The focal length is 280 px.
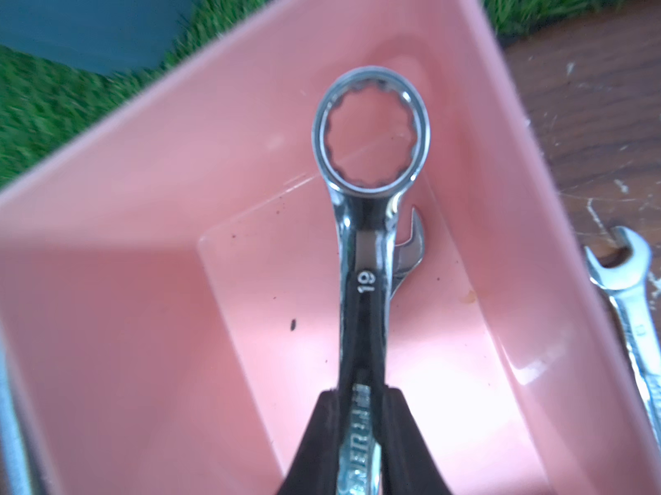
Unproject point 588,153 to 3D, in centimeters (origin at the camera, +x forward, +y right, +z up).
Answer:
(12.6, 12.3, 4.2)

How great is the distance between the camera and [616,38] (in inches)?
4.83

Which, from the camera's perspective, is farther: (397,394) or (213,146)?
(213,146)

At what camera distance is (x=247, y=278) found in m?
0.166

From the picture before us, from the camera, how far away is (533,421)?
0.423 ft

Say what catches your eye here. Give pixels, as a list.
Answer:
- chrome combo wrench [364, 265]

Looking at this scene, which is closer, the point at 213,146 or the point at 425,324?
the point at 213,146

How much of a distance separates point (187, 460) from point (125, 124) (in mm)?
129

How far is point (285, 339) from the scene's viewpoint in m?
0.162

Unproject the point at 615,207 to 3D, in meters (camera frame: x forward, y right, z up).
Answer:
(0.124, 0.134, 0.018)

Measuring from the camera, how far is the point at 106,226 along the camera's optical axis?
11.8cm

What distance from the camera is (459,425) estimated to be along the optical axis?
140 millimetres

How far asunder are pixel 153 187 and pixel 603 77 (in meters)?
0.206

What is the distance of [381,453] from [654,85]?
0.186m

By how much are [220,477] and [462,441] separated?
0.122m

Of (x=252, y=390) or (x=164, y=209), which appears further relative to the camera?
(x=252, y=390)

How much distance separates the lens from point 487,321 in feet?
0.444

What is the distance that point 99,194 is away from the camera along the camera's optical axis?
0.107 metres
